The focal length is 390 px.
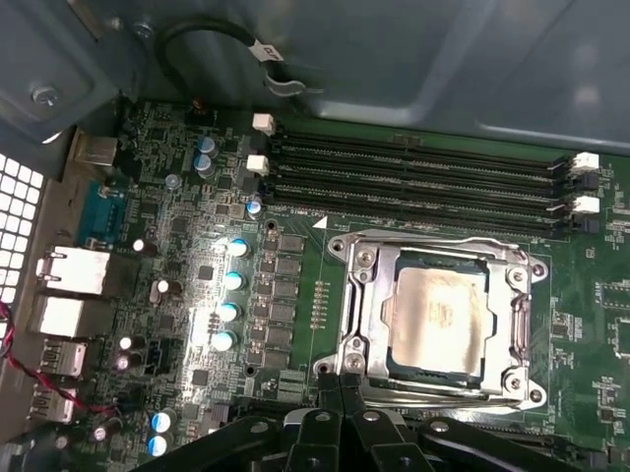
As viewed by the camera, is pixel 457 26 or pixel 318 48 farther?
pixel 318 48

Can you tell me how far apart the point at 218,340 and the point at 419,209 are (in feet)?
0.357

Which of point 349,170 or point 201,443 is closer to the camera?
point 201,443

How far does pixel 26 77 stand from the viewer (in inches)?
4.48

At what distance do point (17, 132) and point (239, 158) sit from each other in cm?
8.7

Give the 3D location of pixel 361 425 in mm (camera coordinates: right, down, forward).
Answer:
(14, 52, 109)

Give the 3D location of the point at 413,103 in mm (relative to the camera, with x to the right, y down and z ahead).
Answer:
(47, -63, 179)

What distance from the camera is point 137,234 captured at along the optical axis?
0.598ft

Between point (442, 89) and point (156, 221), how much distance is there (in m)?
0.141

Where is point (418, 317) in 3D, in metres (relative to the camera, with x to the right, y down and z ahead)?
(0.046, 0.033, 0.169)

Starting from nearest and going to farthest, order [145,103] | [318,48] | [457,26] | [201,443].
[201,443] < [457,26] < [318,48] < [145,103]

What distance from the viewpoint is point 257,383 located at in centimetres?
17.1

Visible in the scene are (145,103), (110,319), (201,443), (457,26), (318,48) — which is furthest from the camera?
(145,103)

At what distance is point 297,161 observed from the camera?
0.608 ft

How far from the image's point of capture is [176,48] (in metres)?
0.152

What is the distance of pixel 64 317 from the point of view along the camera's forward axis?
0.487 feet

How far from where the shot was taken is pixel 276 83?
6.75 inches

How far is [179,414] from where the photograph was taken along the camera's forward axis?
16.8 centimetres

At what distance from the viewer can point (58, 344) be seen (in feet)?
0.516

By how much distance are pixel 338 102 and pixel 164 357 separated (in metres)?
0.142

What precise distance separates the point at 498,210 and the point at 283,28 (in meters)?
0.125

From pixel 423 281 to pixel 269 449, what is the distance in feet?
0.323
